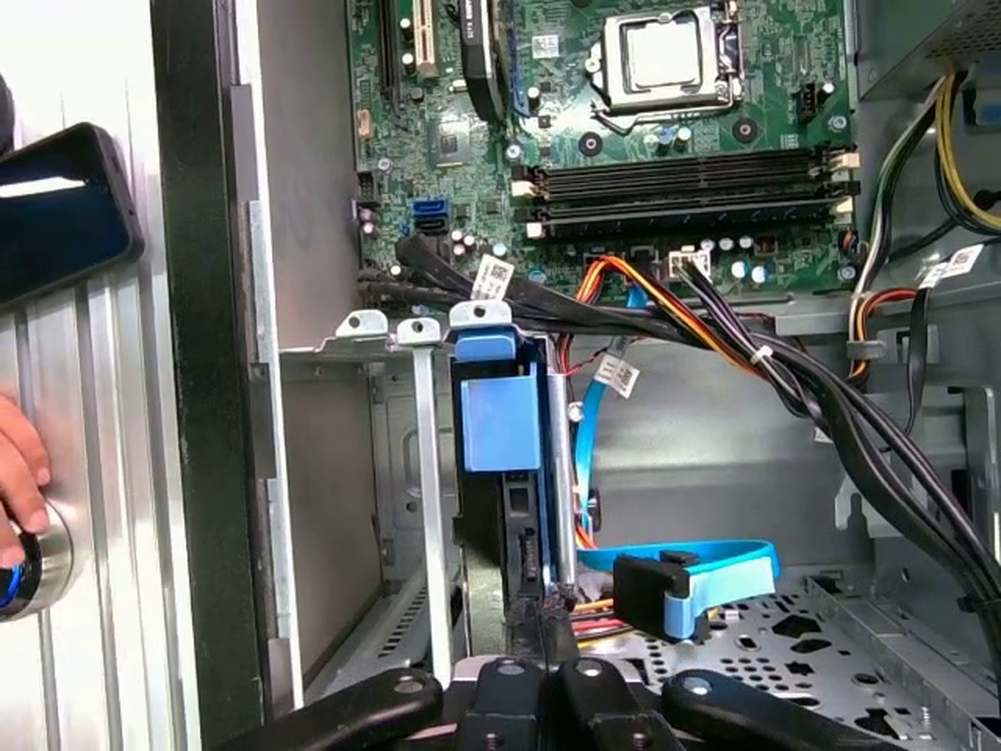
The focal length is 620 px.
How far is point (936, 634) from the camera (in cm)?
25.3
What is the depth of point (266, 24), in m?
0.23
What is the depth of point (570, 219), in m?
0.28
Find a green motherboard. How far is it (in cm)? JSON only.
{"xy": [426, 147], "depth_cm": 31.5}
